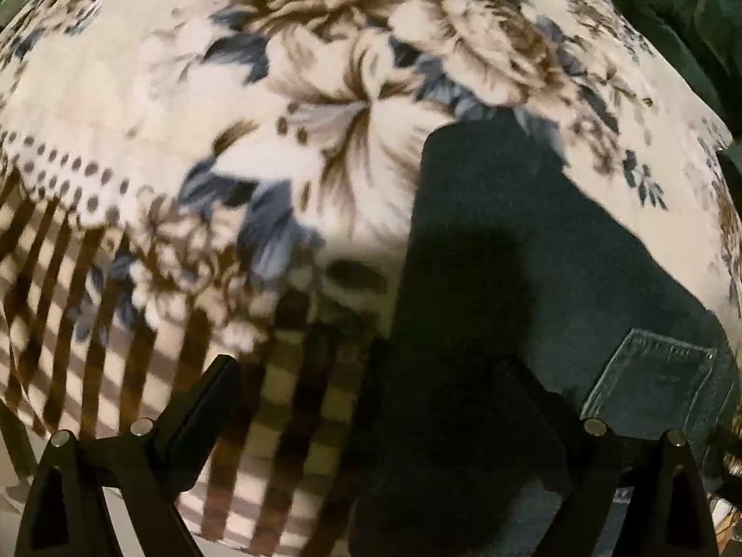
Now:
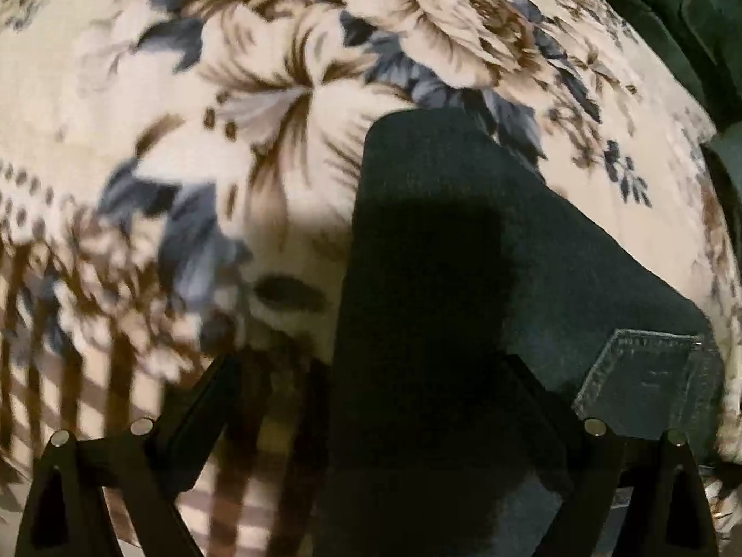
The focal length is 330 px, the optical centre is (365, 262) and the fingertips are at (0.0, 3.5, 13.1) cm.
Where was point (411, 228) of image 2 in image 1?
[459, 228]
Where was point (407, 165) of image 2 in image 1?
[453, 171]
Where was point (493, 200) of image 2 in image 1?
[528, 205]
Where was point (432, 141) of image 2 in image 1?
[480, 152]
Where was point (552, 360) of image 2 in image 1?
[568, 359]
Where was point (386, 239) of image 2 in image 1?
[437, 240]
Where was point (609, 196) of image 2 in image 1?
[627, 200]
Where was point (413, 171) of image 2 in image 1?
[459, 175]
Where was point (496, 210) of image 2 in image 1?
[530, 215]
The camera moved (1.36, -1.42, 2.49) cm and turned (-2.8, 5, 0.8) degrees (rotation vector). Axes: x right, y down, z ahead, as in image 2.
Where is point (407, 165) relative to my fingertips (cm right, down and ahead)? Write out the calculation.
Match in image 1: (453, 171)
Lens distortion: too large to triangulate
Depth ≈ 14.7 cm
Right of the camera ≈ 1.9 cm
Down from the camera ≈ -4.5 cm
Offset = (right, down, depth) - fingertips = (1.9, -4.5, 14.7) - (0.0, 3.5, 13.1) = (1.9, -8.0, 1.6) cm
Between the fingers? no
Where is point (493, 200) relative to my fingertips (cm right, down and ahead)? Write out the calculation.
Match in image 1: (528, 205)
Lens distortion: too large to triangulate
Depth ≈ 14.8 cm
Right of the camera ≈ 6.2 cm
Down from the camera ≈ -3.0 cm
Offset = (right, down, depth) - fingertips = (6.2, -3.0, 14.8) - (0.0, 3.5, 13.1) = (6.2, -6.5, 1.7) cm
Between the fingers? no
